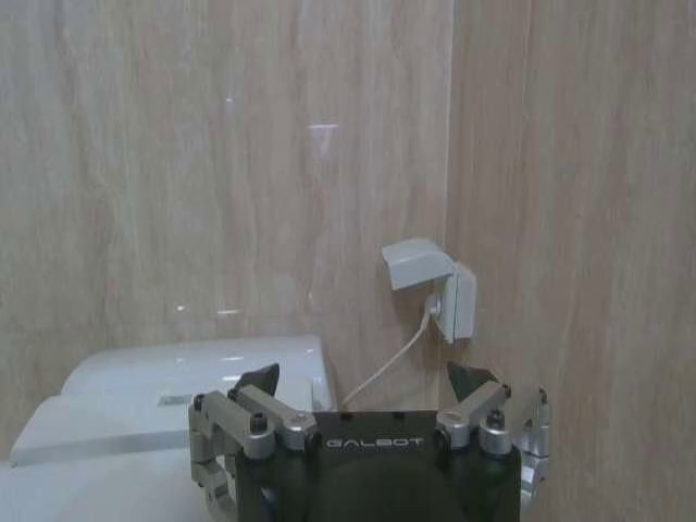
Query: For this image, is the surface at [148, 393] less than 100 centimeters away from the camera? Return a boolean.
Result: True
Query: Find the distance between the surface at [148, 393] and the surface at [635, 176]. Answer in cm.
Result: 61 centimeters.
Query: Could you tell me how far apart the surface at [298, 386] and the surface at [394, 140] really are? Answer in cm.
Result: 41 centimeters.
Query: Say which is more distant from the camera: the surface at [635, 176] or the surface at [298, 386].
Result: The surface at [298, 386].
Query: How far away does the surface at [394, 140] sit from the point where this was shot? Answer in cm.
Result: 71 centimeters.
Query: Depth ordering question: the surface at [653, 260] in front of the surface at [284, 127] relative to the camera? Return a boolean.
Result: True
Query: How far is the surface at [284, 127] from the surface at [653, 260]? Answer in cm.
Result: 58 centimeters.
